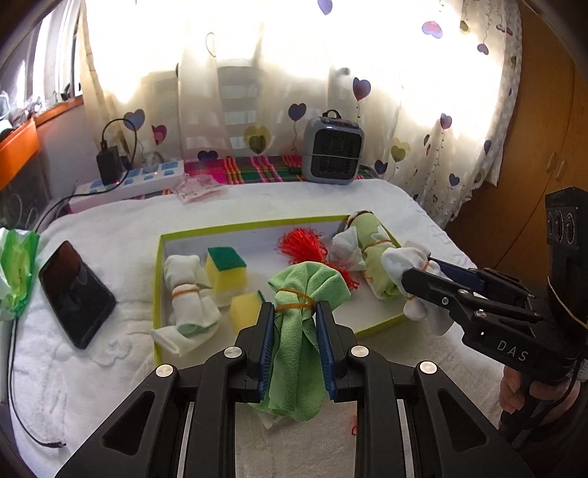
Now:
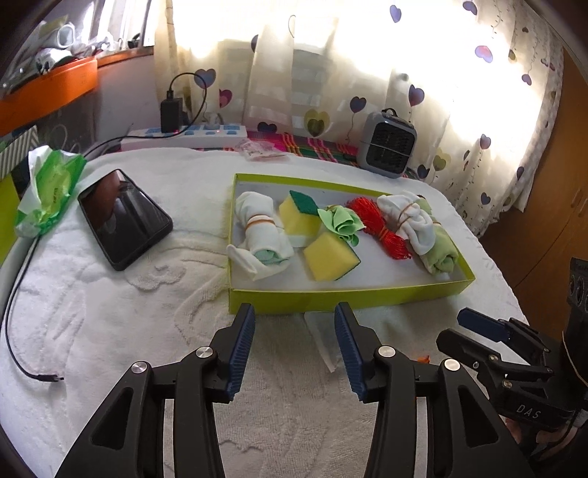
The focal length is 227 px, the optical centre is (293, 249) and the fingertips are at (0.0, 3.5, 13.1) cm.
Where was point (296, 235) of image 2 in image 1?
[223, 293]
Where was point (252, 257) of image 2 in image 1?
[176, 333]
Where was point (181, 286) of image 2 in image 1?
[131, 360]
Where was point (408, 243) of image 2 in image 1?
[354, 271]
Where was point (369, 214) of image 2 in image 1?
[304, 248]
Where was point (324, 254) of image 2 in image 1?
[248, 311]
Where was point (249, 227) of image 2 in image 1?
[173, 299]
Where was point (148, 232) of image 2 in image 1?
[97, 308]
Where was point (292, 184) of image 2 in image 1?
[219, 233]
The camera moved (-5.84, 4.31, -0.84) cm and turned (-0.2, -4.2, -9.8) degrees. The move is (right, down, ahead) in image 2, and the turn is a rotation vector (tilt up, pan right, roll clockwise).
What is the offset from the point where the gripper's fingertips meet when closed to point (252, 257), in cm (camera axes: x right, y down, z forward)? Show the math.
In image 1: (176, 333)
Lens distortion: too large to triangulate
Estimated depth: about 16.2 cm
Right of the camera = (x - centre x) * depth / focal length = (252 - 293) * 16.2 / 227 = -2.9 cm
Down from the camera = (y - centre y) * depth / focal length = (257 - 249) * 16.2 / 227 = 0.6 cm
Offset = (right, down, depth) - fingertips = (-2.9, 0.6, 16.2) - (0.0, 3.5, 13.1) = (-2.9, -2.9, 3.1) cm
Would closing now pinch that exact spot? no
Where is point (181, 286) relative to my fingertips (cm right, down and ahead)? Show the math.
In image 1: (131, 360)
Lens distortion: too large to triangulate
Estimated depth: about 16.8 cm
Right of the camera: about -9.2 cm
Down from the camera: about 3.0 cm
Offset = (right, down, depth) - fingertips = (-9.2, 3.0, 16.8) - (0.0, 3.5, 13.1) = (-9.2, -0.5, 3.7) cm
Would closing now pinch that exact spot? no
